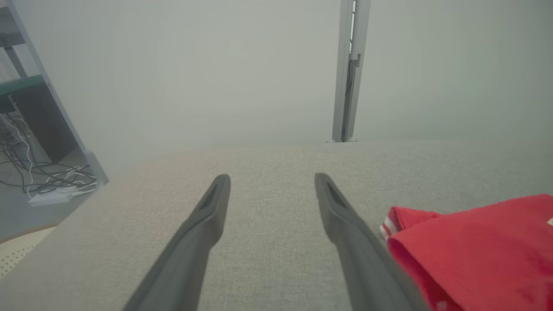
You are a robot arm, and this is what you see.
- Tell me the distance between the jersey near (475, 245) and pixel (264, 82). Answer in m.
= 0.618
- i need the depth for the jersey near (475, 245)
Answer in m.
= 0.154
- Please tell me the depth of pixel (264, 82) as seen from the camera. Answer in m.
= 0.653
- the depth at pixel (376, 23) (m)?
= 0.559
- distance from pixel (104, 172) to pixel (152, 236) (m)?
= 0.891
